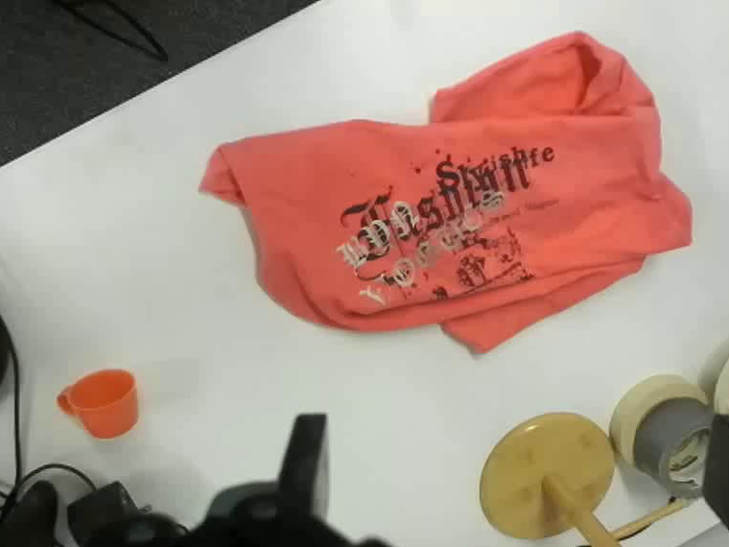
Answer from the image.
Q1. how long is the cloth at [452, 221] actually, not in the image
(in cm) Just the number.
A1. 39.8

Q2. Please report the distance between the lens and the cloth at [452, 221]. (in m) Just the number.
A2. 0.656

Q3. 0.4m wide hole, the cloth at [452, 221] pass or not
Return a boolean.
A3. true

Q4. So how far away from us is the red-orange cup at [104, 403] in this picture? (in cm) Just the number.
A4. 62.9

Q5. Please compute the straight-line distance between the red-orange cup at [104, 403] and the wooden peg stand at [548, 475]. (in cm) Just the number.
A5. 47.8

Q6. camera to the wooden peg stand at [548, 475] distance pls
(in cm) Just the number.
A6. 79.7

